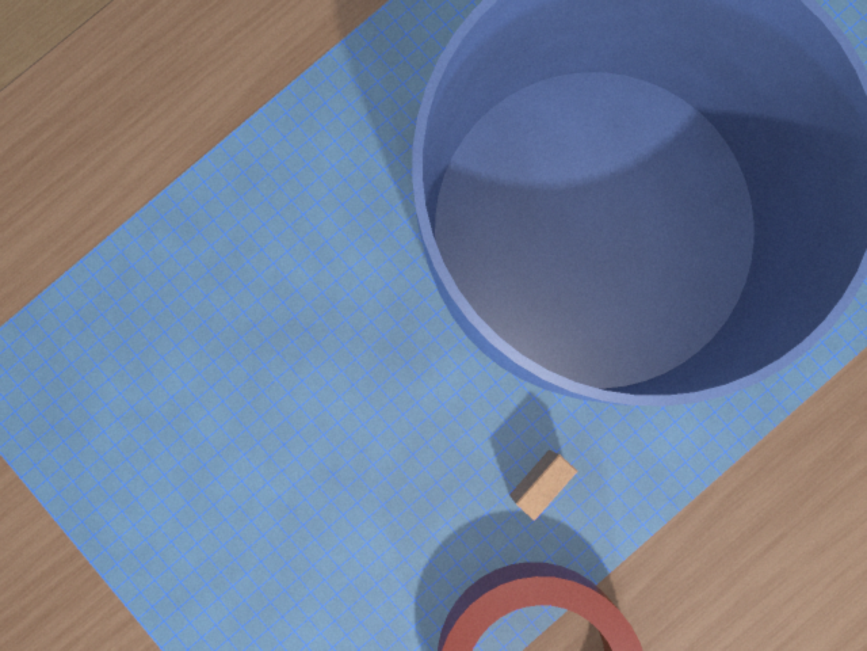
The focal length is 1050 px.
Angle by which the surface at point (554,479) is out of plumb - 90°
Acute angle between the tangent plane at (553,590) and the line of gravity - 90°
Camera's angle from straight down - 4°
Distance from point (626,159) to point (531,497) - 19.3 centimeters
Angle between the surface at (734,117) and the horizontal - 87°
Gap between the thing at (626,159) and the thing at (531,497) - 2.9 centimeters
